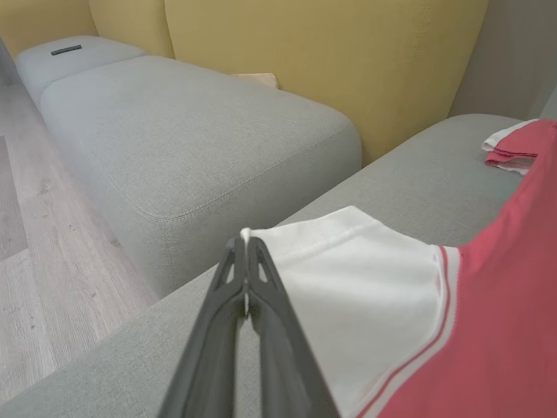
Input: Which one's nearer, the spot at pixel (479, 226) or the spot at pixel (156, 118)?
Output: spot at pixel (479, 226)
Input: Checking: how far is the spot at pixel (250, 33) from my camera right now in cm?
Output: 88.9
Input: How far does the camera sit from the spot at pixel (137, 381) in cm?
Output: 22.4
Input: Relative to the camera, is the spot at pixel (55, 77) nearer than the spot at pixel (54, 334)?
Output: nope
